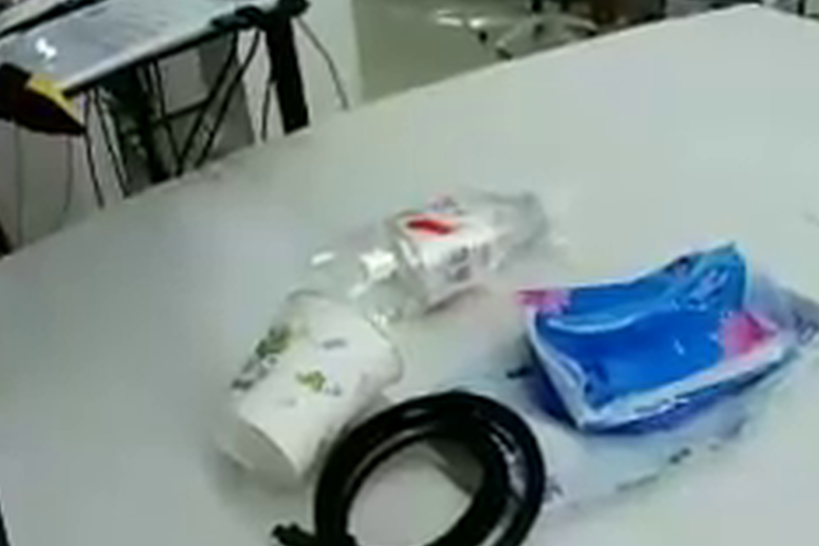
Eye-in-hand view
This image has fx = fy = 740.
From the camera's view, can you rule out the blue tissue pack being to the left of the paper cup?
A: no
B: yes
Answer: B: yes
From the camera, which is not to the right of the other, the paper cup or the blue tissue pack?
A: the blue tissue pack
B: the paper cup
Answer: B: the paper cup
